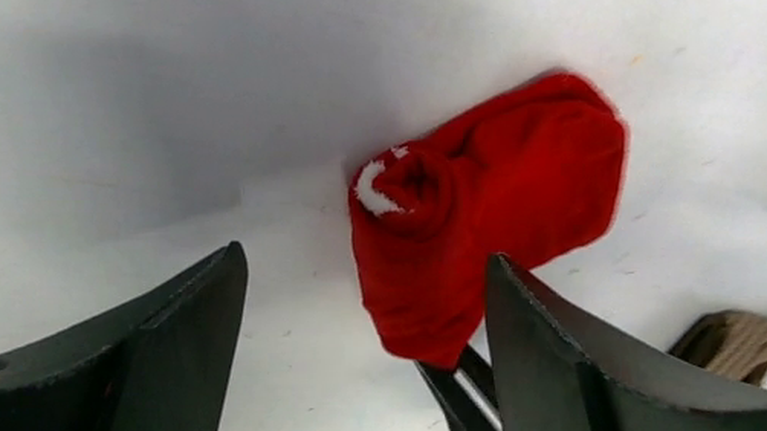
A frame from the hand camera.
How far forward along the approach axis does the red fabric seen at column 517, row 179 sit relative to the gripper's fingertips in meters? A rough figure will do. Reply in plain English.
That'd be 0.05 meters.
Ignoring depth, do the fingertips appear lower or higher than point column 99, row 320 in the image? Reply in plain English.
In the image, the fingertips appear higher than point column 99, row 320.
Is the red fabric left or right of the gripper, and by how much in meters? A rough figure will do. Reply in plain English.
0.05 meters right.
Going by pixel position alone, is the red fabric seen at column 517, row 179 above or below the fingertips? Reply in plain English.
In the image, the red fabric seen at column 517, row 179 is above the fingertips.
